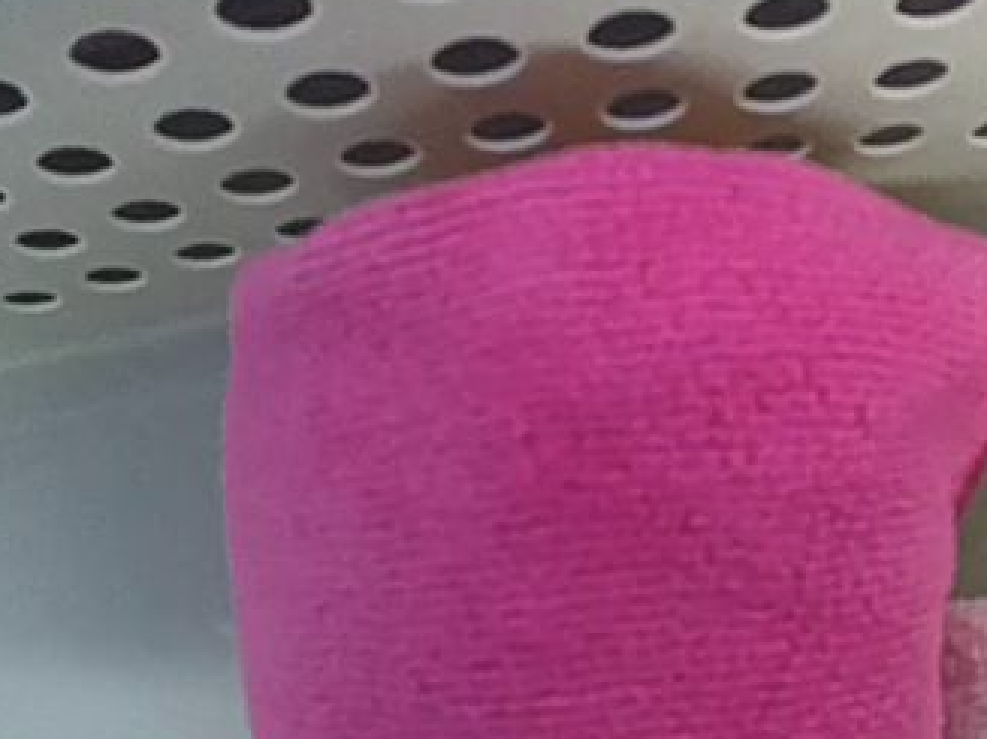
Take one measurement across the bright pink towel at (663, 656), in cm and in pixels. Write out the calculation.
Physical span ≈ 5.8 cm
Edges: (245, 656), (937, 656)
Span in pixels = 937 - 245 = 692 px
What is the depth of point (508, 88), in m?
0.096
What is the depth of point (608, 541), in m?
0.071
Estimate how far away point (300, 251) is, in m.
0.076
